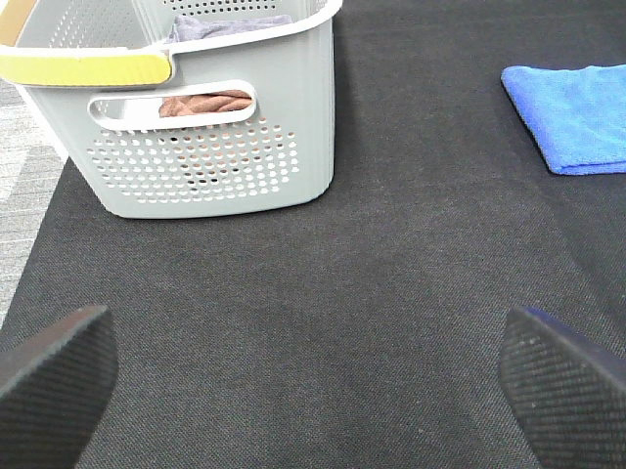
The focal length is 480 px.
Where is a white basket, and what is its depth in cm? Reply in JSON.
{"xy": [261, 156], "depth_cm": 37.7}
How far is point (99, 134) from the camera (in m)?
0.350
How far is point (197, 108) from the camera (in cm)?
40.2
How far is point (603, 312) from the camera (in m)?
0.350
